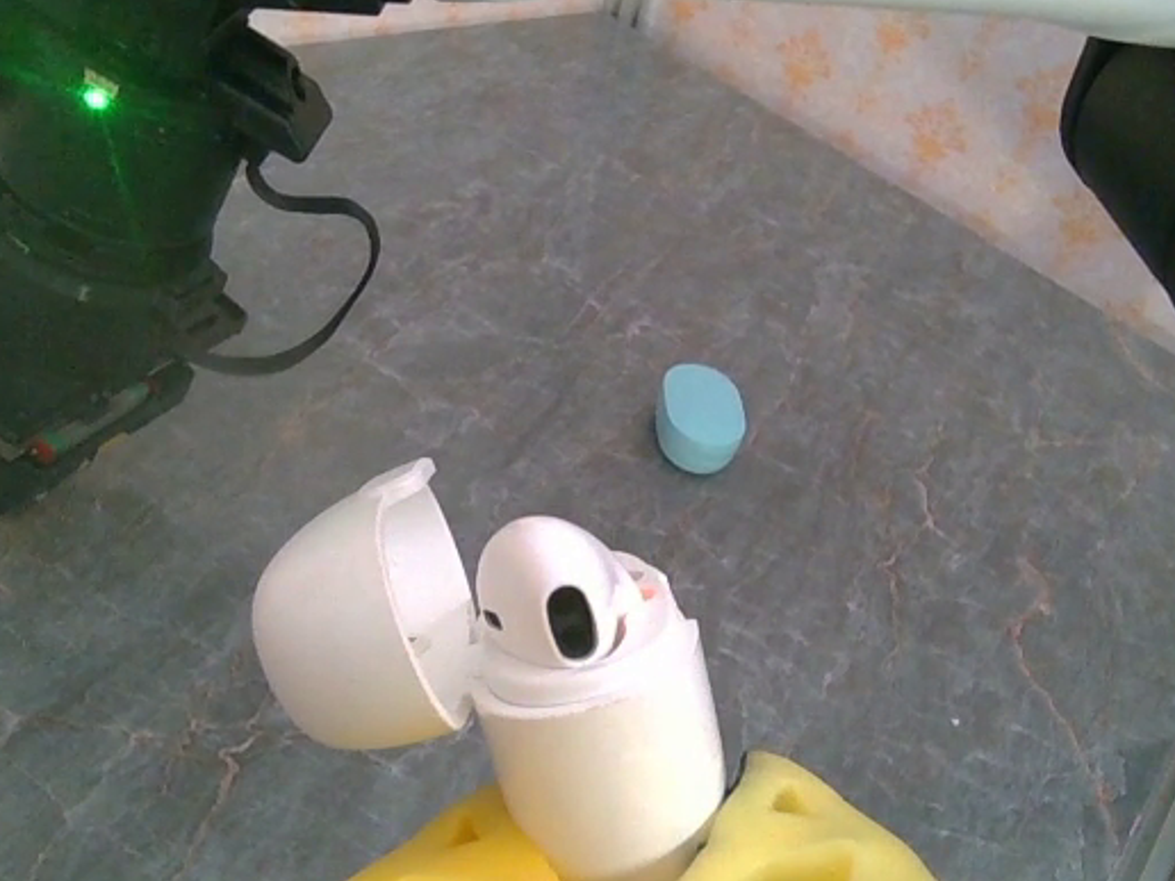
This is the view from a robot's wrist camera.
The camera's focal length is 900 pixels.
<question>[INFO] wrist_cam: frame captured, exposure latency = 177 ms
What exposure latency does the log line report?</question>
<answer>The log line reports an exposure latency of 177 ms.</answer>
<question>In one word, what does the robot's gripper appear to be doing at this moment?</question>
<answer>Holding</answer>
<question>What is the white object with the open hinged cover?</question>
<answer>It is a charging case for wireless earbuds.</answer>
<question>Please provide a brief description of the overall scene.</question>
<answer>Yellow gripper fingers hold an open white earbud case with a white earbud inside, above a grey marbled surface. A small teal rounded object rests on the surface, and dark equipment with a glowing green light stands at the upper left. A pale wall with an orange floral pattern is visible in the background.</answer>
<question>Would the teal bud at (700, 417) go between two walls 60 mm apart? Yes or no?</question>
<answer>yes</answer>
